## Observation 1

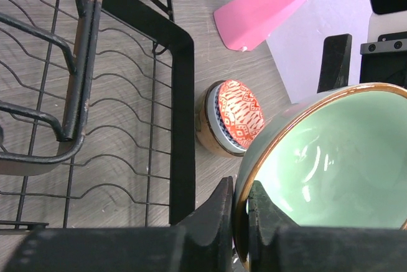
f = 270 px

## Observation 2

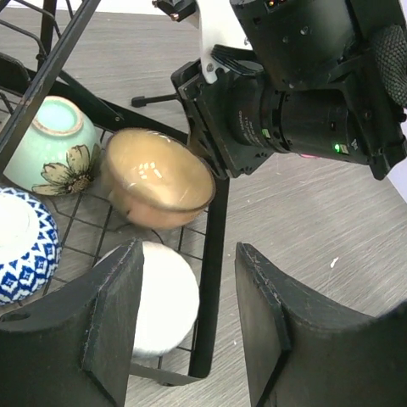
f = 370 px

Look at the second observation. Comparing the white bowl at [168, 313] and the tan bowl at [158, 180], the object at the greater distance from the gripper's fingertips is the tan bowl.
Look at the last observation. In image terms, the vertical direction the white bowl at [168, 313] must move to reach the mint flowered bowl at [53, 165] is up.
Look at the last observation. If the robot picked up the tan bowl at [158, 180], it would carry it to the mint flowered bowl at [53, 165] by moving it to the left in the frame.
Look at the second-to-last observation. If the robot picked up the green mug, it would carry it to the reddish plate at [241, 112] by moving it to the left in the frame.
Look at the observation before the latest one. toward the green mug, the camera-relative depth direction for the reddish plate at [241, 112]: closer
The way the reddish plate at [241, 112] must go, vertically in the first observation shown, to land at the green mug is down.
